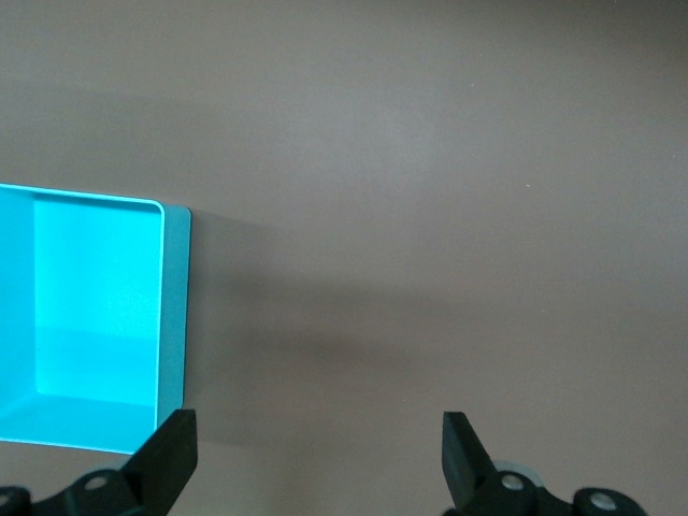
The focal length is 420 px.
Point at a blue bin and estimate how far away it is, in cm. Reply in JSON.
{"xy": [94, 266], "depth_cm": 58.9}
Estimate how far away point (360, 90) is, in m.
0.55
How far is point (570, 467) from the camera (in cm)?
61.6
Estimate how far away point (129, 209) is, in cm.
57.8
